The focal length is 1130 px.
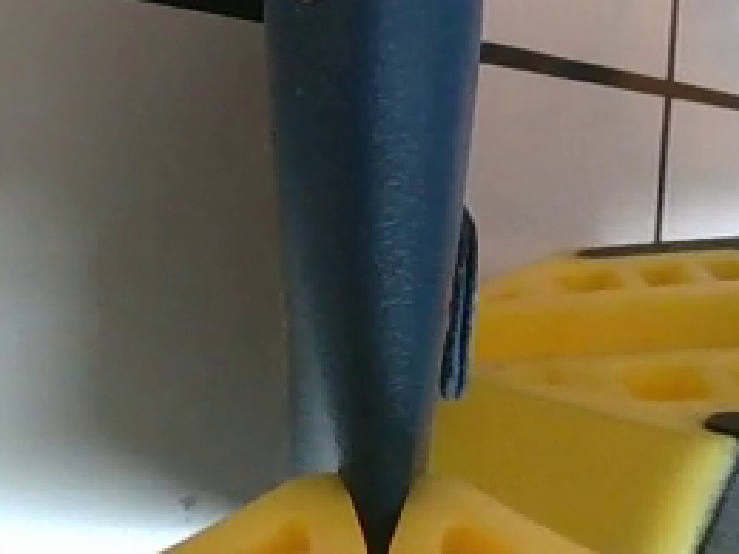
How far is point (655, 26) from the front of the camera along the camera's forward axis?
9.86 inches

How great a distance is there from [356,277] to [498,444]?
2.20 inches

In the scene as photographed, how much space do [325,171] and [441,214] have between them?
0.010 metres

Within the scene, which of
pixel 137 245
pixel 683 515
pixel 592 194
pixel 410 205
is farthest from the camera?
pixel 592 194

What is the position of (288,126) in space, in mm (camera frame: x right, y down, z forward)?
(-6, -12, 88)

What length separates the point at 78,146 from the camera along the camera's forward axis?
0.135 meters

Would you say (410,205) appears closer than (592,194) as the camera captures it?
Yes

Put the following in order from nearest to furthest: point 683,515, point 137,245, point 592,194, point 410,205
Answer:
point 410,205
point 683,515
point 137,245
point 592,194

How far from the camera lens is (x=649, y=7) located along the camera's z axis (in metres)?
0.247

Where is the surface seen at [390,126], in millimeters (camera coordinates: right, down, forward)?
(2, -12, 85)

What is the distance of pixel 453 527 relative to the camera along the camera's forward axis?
85 mm

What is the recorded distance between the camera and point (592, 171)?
0.235m

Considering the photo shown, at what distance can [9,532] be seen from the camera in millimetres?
136

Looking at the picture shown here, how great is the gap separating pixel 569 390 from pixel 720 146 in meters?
0.170

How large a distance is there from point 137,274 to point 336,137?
0.218ft

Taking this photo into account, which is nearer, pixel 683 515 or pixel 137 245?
pixel 683 515

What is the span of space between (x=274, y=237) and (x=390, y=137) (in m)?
0.080

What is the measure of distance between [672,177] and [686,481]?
155 mm

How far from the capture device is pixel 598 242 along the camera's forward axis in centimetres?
24.1

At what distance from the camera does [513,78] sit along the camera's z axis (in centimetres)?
20.7

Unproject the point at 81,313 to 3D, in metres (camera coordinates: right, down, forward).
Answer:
(-0.035, 0.004, 0.139)

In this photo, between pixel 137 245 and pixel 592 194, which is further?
pixel 592 194

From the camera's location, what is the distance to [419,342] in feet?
0.292
